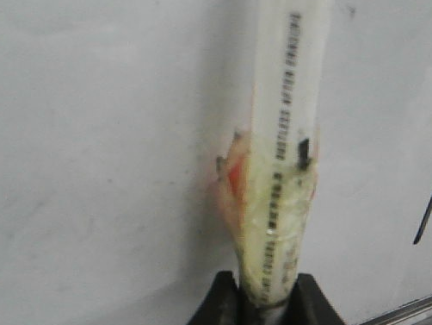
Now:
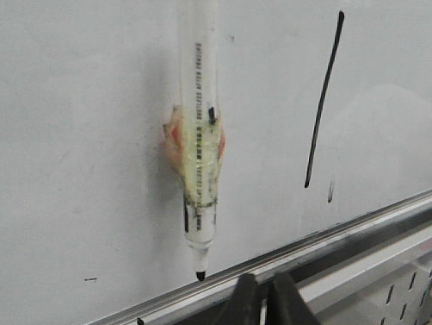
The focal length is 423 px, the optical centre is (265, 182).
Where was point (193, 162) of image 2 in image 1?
[260, 232]
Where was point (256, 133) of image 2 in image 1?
[360, 168]
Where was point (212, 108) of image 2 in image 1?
[306, 140]
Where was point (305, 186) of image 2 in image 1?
[415, 242]
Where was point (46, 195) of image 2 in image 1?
[9, 266]
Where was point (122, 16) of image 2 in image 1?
out of view
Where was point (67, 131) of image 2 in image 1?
[47, 162]
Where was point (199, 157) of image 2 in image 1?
[272, 225]
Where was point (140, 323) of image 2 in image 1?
out of view
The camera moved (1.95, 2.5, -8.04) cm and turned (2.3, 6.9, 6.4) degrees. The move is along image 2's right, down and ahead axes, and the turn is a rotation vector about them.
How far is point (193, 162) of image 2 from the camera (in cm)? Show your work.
Same point in image 1: (260, 232)
Lens distortion: small
Without the rotation = (260, 232) rotated by (-2.3, -6.9, -6.4) degrees = (215, 253)
Parallax in y = 253 - 162 = 91 px
Pixels from centre = 253 - 182 = 71 px
Depth = (focal length · move down - pixels from centre · move ahead) / parallax = (423 · 2.5 - 71 · (-8.04)) / 91 = (1057.5 - (-570.84)) / 91 = 1628.34 / 91 = 17.9 cm
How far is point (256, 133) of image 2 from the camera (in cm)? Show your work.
Same point in image 1: (360, 168)
Lens distortion: small
Without the rotation = (360, 168) rotated by (-2.3, -6.9, -6.4) degrees = (307, 178)
Parallax in x = 307 - 256 = 51 px
Pixels from centre = 307 - 265 = 42 px
Depth = (focal length · move right - pixels from centre · move ahead) / parallax = (423 · 1.95 - 42 · (-8.04)) / 51 = (824.85 - (-337.68)) / 51 = 1162.53 / 51 = 22.8 cm
